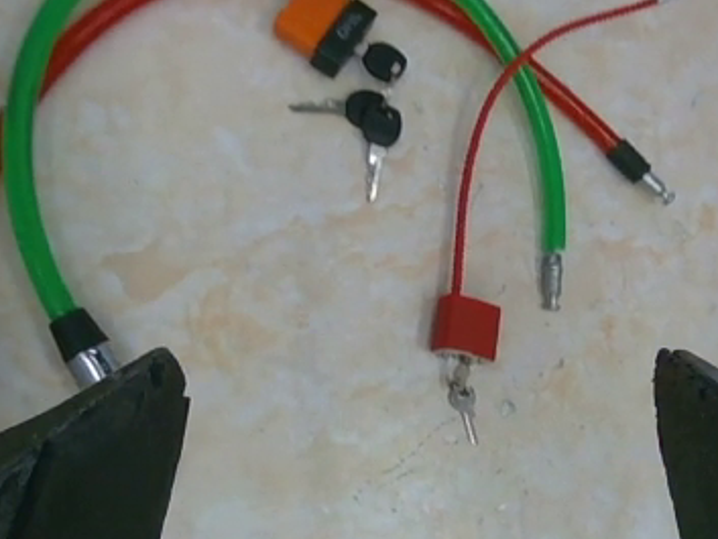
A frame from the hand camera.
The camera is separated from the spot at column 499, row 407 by 42.9 cm.
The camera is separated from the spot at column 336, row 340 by 41.0 cm.
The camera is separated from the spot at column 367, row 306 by 41.9 cm.
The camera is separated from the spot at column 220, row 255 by 40.1 cm.
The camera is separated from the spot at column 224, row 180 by 41.0 cm.
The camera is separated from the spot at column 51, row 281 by 35.7 cm.
